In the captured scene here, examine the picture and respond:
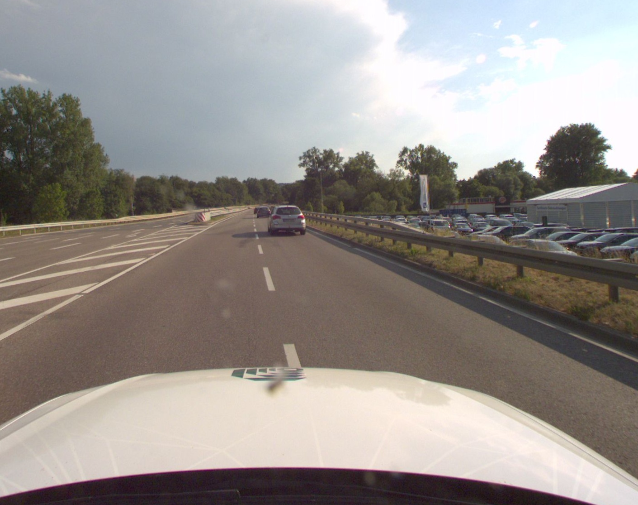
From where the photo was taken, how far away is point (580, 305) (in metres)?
6.25

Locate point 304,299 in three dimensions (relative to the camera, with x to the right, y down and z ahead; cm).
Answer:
(-30, 73, 722)

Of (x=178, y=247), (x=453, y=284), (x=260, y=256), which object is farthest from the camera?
(x=178, y=247)

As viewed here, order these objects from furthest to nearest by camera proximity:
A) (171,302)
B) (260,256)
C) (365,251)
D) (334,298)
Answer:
(365,251), (260,256), (334,298), (171,302)

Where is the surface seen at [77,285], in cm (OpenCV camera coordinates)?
(-478, 65, 817)

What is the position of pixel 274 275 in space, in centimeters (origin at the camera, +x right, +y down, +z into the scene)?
(-103, 47, 960)

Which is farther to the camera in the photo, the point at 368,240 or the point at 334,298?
the point at 368,240

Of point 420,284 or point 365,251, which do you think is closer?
point 420,284

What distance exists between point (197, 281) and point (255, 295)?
6.56 ft

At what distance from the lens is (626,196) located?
50.5 m

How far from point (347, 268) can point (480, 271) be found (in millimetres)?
2970

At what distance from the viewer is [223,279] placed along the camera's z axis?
29.7 ft

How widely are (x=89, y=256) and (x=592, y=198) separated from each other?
170 ft

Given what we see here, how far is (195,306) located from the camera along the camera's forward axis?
22.1ft

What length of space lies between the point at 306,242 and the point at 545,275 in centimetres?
1047

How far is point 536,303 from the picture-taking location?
6700mm

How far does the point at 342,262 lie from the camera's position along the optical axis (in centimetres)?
1190

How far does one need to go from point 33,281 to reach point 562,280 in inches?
397

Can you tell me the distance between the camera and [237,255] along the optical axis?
1359 cm

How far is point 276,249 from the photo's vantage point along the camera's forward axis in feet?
49.9

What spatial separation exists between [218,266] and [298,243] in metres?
6.73

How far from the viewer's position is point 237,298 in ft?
23.7

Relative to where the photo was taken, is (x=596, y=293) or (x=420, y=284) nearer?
(x=596, y=293)
